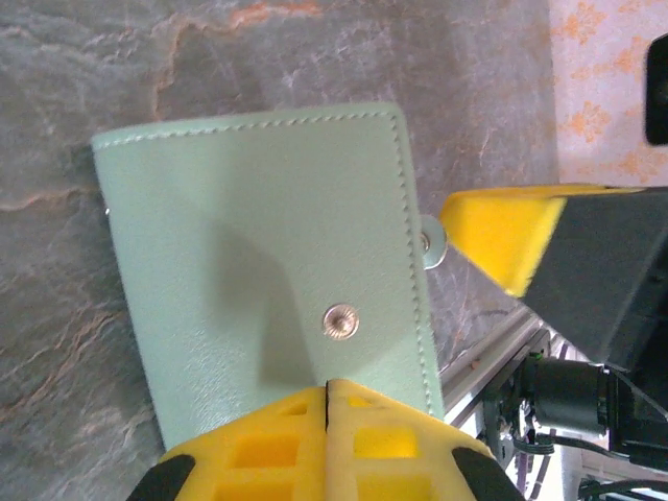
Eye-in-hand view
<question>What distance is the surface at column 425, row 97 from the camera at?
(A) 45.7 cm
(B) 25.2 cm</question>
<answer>B</answer>
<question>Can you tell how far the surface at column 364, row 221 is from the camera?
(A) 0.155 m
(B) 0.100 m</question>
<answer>B</answer>
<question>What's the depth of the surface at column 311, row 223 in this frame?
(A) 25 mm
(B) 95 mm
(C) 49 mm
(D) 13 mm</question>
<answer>B</answer>
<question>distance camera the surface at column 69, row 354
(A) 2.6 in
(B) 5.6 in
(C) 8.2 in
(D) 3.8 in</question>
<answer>D</answer>
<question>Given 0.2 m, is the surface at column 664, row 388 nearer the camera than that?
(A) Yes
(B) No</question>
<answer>A</answer>
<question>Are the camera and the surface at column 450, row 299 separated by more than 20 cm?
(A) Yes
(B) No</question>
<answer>A</answer>
